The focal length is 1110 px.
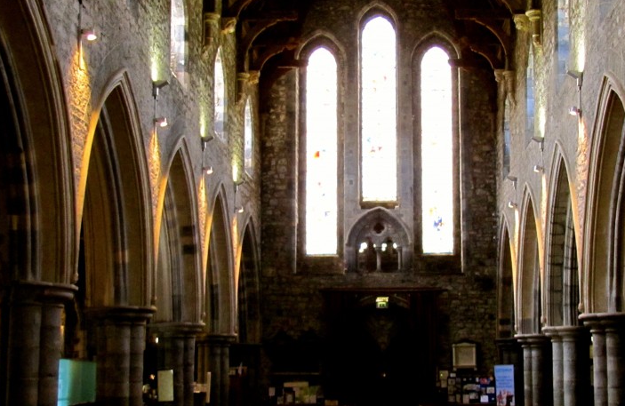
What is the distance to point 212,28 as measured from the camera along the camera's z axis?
2504 cm

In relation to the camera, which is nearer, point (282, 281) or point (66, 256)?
point (66, 256)

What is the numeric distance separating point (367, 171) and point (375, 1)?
5.08 metres

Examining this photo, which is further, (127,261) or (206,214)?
(206,214)

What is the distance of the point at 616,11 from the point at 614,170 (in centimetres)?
265

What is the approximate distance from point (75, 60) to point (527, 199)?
1380cm

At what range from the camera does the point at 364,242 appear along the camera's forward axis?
32.2m

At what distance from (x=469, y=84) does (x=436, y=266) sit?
542 cm

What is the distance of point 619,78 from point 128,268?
855 cm

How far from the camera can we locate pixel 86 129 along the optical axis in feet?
51.5

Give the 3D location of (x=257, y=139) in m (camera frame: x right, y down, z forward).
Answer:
(-1.60, -1.86, 32.29)

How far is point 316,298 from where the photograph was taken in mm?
31974

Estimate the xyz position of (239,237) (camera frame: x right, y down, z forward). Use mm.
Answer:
(-1905, 908, 29128)

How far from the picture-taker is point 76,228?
15078 millimetres

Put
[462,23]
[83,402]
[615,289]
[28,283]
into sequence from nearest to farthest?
[28,283], [615,289], [83,402], [462,23]

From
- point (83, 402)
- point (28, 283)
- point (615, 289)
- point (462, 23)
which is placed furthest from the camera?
point (462, 23)

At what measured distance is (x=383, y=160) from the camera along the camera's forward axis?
32.5 metres

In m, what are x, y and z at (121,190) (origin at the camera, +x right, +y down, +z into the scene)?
(-3.16, -0.21, 18.50)

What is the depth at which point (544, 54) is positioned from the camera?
23931 mm

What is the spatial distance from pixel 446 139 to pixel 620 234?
1456 centimetres

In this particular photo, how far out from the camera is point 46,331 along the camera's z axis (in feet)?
47.9

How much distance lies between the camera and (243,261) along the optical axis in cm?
3133

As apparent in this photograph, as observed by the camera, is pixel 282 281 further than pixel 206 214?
Yes
